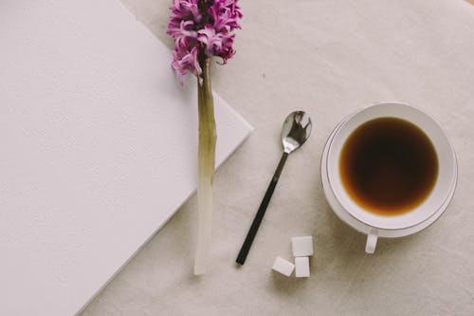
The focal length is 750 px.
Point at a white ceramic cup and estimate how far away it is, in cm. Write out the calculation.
Pixel: (418, 211)
Opposite edges: (373, 252), (397, 102)
Size in pixels = sqrt((397 - 373)**2 + (252 - 102)**2) = 152 px
Actual size ~ 11.9 cm
Depth = focal length * actual size / size in pixels = 750 * 11.9 / 152 = 58.7 cm
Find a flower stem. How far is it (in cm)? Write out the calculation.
Pixel: (204, 167)
Opposite edges: (202, 273), (206, 57)
Size in pixels = sqrt((206 - 202)**2 + (273 - 57)**2) = 216 px
Actual size ~ 17.3 cm
Depth = focal length * actual size / size in pixels = 750 * 17.3 / 216 = 60.1 cm
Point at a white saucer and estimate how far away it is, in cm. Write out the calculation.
Pixel: (361, 224)
Opposite edges: (322, 185), (428, 226)
Size in pixels = sqrt((428 - 322)**2 + (226 - 185)**2) = 114 px
Actual size ~ 8.9 cm
Depth = focal length * actual size / size in pixels = 750 * 8.9 / 114 = 58.6 cm
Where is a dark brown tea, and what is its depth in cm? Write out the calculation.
Pixel: (389, 166)
Opposite edges: (343, 145), (433, 186)
Size in pixels = sqrt((433 - 343)**2 + (186 - 145)**2) = 99 px
Actual size ~ 7.9 cm
Depth = focal length * actual size / size in pixels = 750 * 7.9 / 99 = 59.8 cm
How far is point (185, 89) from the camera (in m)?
0.611
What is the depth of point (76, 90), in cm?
60.3
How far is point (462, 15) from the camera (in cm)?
61.6
